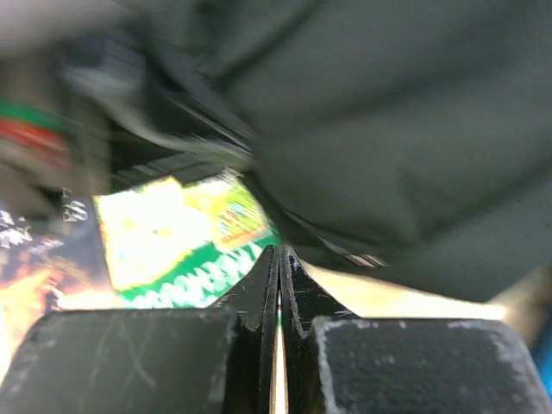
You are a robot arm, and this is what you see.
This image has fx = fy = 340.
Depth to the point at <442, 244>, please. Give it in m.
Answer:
0.152 meters
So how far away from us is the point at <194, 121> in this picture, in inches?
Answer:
5.1 inches
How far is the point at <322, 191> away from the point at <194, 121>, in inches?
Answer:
2.7 inches
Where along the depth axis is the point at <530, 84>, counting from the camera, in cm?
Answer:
17.2 centimeters
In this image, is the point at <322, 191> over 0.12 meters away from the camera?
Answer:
yes
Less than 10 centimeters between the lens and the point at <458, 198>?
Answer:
no
